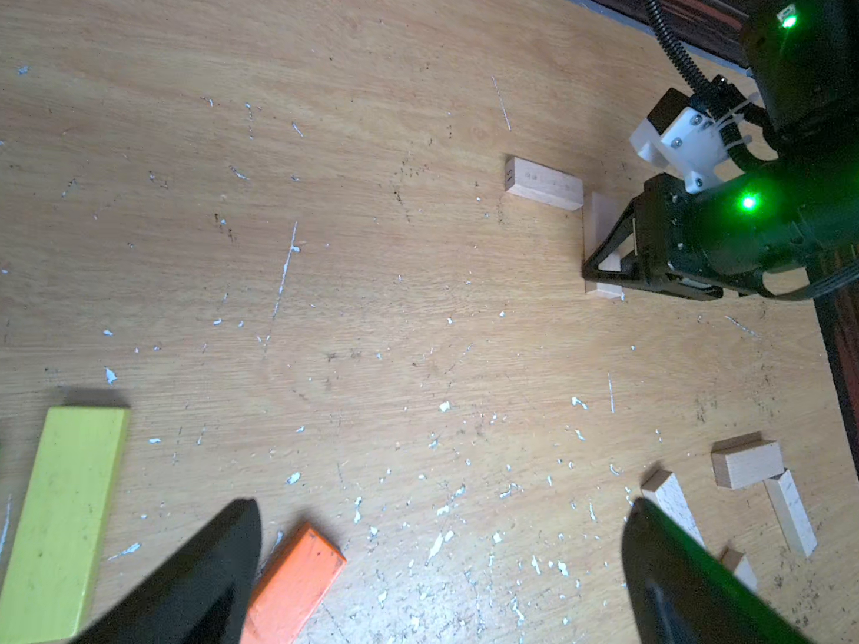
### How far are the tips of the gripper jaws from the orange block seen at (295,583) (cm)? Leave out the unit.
16.2

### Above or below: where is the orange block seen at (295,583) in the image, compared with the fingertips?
below

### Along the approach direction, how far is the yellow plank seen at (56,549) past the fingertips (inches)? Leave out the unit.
1.8

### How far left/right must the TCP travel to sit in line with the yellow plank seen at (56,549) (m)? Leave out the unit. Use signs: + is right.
-0.165

